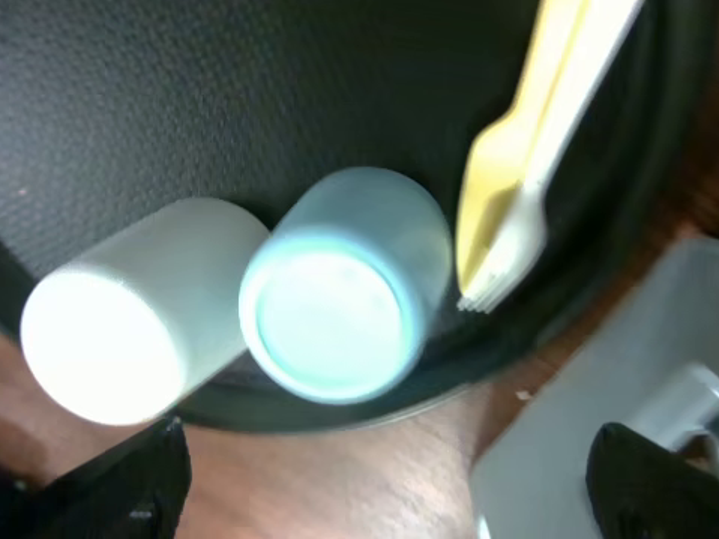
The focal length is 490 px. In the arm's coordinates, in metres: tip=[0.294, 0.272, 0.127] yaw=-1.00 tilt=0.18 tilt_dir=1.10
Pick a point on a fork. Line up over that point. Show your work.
Fork: pixel (515, 194)
Spot straight below the gripper: (404, 342)
Offset right in the image ≈ 0.040 m
Offset up in the image ≈ 0.034 m
Image right, in the arm's axes = (cos(yaw), sin(yaw)) = (cos(-1.00), sin(-1.00)) = (0.540, -0.841)
Image up, in the arm's axes = (-sin(yaw), cos(yaw)) = (0.841, 0.540)
Move = offset right * image right + offset up * image up = 0.040 * (0.540, -0.841) + 0.034 * (0.841, 0.540) = (0.050, -0.015) m
Goal = tip + move = (0.294, 0.272) + (0.050, -0.015) = (0.344, 0.257) m
Distance to move = sqrt(0.050^2 + (-0.015)^2) = 0.052 m
Lined up already (within 0.02 m)? 0.052 >= 0.02, so no
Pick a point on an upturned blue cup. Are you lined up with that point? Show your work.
Upturned blue cup: pixel (345, 284)
Spot straight below the gripper: (404, 342)
Offset right in the image ≈ -0.017 m
Offset up in the image ≈ 0.017 m
Image right, in the arm's axes = (cos(yaw), sin(yaw)) = (cos(-1.00), sin(-1.00)) = (0.540, -0.841)
Image up, in the arm's axes = (-sin(yaw), cos(yaw)) = (0.841, 0.540)
Move = offset right * image right + offset up * image up = -0.017 * (0.540, -0.841) + 0.017 * (0.841, 0.540) = (0.005, 0.023) m
Goal = tip + move = (0.294, 0.272) + (0.005, 0.023) = (0.299, 0.295) m
Distance to move = sqrt(0.005^2 + 0.023^2) = 0.024 m
Lined up (within 0.02 m)? 0.024 >= 0.02, so no
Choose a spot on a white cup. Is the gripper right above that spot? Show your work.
White cup: pixel (138, 323)
Spot straight below the gripper: (404, 342)
Offset right in the image ≈ -0.083 m
Offset up in the image ≈ 0.002 m
Image right, in the arm's axes = (cos(yaw), sin(yaw)) = (cos(-1.00), sin(-1.00)) = (0.540, -0.841)
Image up, in the arm's axes = (-sin(yaw), cos(yaw)) = (0.841, 0.540)
Move = offset right * image right + offset up * image up = -0.083 * (0.540, -0.841) + 0.002 * (0.841, 0.540) = (-0.043, 0.071) m
Goal = tip + move = (0.294, 0.272) + (-0.043, 0.071) = (0.251, 0.343) m
Distance to move = sqrt((-0.043)^2 + 0.071^2) = 0.083 m
Lined up (within 0.02 m)? 0.083 >= 0.02, so no
